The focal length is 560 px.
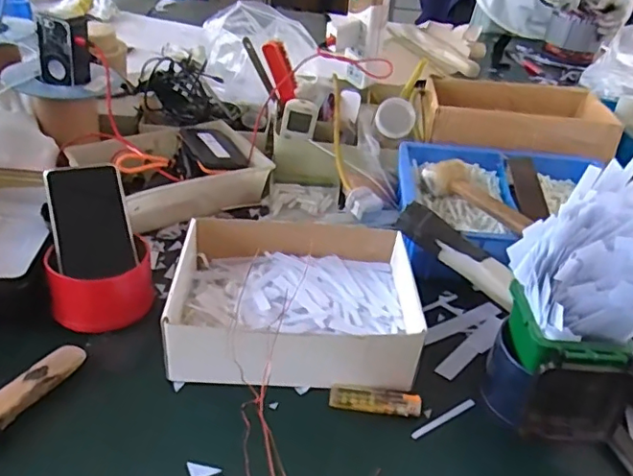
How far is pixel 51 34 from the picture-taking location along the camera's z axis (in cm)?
75.1

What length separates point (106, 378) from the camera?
530 millimetres

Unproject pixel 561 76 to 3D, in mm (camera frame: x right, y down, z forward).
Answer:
(645, -425, 1474)

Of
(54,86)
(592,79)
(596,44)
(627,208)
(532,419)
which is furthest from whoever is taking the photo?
(596,44)

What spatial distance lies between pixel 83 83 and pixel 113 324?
0.40 m

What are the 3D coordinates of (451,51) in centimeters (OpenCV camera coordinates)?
(35.3, -48.8, 146.6)

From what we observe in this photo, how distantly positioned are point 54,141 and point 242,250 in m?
0.33

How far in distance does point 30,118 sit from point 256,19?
0.46 meters

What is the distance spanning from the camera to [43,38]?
756 mm

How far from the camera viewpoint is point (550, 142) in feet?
2.72

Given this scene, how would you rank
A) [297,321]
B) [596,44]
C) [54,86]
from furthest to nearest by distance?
[596,44] → [54,86] → [297,321]

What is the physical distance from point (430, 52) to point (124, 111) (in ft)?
2.90

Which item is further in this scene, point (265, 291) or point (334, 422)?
point (265, 291)

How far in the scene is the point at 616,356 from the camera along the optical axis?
0.45 meters

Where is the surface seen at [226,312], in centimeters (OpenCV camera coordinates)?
(-9.0, 7.4, 56.0)

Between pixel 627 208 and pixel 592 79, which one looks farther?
pixel 592 79

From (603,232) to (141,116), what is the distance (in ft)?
2.36

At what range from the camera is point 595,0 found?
1.60m

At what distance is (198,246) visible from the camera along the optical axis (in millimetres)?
645

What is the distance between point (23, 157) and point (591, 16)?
149.7 centimetres

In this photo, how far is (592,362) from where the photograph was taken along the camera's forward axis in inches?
17.58

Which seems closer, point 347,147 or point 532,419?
point 532,419

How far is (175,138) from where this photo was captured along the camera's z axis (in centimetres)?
84.6
